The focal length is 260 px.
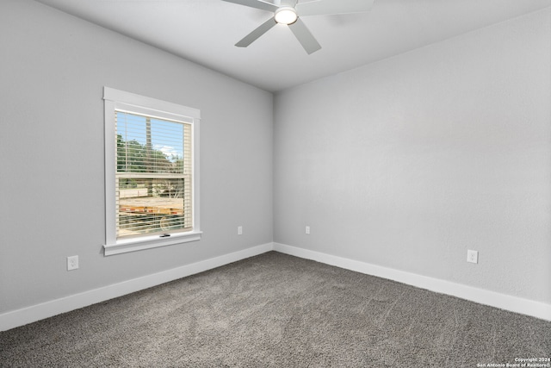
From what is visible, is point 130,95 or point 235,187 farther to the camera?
point 235,187

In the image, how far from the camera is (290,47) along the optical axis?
9.27ft

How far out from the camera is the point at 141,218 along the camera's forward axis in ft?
9.39

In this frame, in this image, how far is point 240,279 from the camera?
3.07 metres

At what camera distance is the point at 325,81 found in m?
3.68

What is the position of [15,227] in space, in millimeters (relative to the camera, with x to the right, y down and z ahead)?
(-2067, 343, 2061)

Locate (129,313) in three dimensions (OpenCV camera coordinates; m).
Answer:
(-1.28, 1.14, 2.28)

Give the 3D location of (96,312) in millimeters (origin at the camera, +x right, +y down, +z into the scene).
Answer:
(-1575, 1131, 2281)

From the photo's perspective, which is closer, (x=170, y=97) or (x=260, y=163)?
(x=170, y=97)

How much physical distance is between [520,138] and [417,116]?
0.90 m

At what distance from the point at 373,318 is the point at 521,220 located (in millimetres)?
1607

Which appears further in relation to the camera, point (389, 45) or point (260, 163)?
point (260, 163)

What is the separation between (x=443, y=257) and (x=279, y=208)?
235 cm

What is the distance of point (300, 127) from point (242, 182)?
1.23 m

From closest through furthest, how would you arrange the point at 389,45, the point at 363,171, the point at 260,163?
the point at 389,45 < the point at 363,171 < the point at 260,163

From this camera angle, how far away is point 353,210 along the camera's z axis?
3438 mm

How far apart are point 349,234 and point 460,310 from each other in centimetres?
139

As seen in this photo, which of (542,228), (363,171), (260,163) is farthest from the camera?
(260,163)

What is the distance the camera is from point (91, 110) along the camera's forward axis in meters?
2.43

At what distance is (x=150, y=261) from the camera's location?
2.86 meters

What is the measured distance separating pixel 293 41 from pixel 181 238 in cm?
255

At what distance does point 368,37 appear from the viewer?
2625mm

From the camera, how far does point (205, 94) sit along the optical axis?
11.0ft
